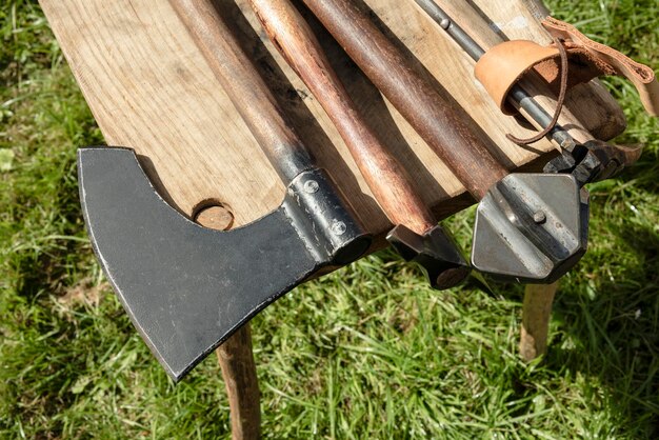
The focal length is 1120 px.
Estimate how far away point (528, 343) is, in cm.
117.2
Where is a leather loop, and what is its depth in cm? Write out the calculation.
Pixel: (508, 67)
Edges: (485, 88), (537, 43)
Size in pixels = sqrt((537 - 485)**2 + (88 - 43)**2) = 69 px
Real size ~ 5.1 cm
Depth = focal length * real size / size in pixels = 1120 * 5.1 / 69 = 82.8 cm
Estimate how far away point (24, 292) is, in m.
1.303
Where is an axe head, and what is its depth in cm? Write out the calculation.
Pixel: (200, 259)
Edges: (95, 251), (358, 257)
Size in pixels = sqrt((358 - 95)**2 + (257 - 251)**2) = 263 px
Real size ~ 19.3 cm
Depth = focal length * real size / size in pixels = 1120 * 19.3 / 263 = 82.2 cm
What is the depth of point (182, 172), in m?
0.870
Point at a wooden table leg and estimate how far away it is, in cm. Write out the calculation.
Pixel: (536, 319)
Edges: (528, 360), (542, 284)
Size in pixels = sqrt((542 - 528)**2 + (360 - 284)**2) = 77 px
Real size ~ 7.8 cm
Depth = focal length * real size / size in pixels = 1120 * 7.8 / 77 = 113.5 cm
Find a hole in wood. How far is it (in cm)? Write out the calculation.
Pixel: (214, 215)
Edges: (194, 210), (233, 221)
Size in pixels = sqrt((233 - 194)**2 + (221 - 210)**2) = 41 px
Real size ~ 3.1 cm
Depth = focal length * real size / size in pixels = 1120 * 3.1 / 41 = 84.7 cm
